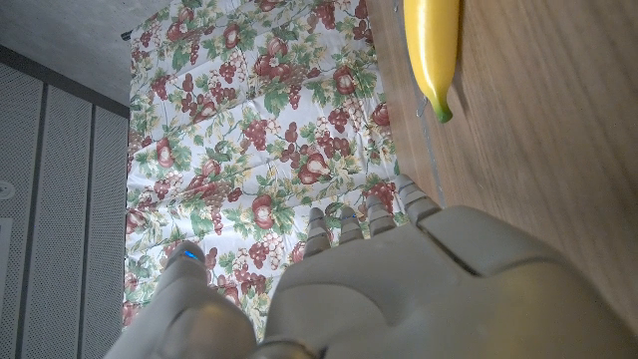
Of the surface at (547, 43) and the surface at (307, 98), the surface at (547, 43) is lower.
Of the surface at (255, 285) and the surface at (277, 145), the surface at (277, 145) is lower.
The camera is 3.8 inches above the work surface.
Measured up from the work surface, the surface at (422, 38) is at 1.2 inches.
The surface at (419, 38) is 1.3 inches above the work surface.
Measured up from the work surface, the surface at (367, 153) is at 2.7 inches.
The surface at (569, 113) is 0.0 inches above the work surface.
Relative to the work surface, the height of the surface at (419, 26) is 1.3 inches.
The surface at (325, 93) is 6.2 inches above the work surface.
